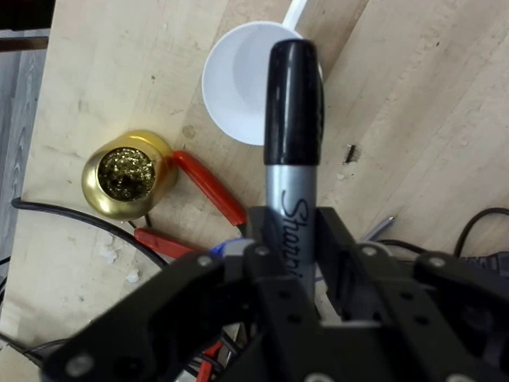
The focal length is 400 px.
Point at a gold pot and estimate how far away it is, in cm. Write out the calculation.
Location: (128, 175)
Endpoints: (95, 208), (163, 140)
Apparent size = √((163 − 95)² + (208 − 140)²) = 96 px
Real size ≈ 8.4 cm
Distance from the camera = focal length × real size / apparent size = 400 × 8.4 / 96 = 35.0 cm
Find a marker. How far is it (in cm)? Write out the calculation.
Location: (295, 87)
Endpoints: (266, 167), (316, 169)
Apparent size = √((316 − 266)² + (169 − 167)²) = 50 px
Real size ≈ 2.0 cm
Distance from the camera = focal length × real size / apparent size = 400 × 2.0 / 50 = 16.0 cm
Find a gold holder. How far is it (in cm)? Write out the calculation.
Location: (121, 209)
Endpoints: (95, 208), (163, 140)
Apparent size = √((163 − 95)² + (208 − 140)²) = 96 px
Real size ≈ 8.4 cm
Distance from the camera = focal length × real size / apparent size = 400 × 8.4 / 96 = 35.0 cm
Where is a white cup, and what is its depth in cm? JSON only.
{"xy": [233, 77], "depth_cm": 29.5}
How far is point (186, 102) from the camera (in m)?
0.344
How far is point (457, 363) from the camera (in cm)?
7.5
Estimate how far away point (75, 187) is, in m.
0.411
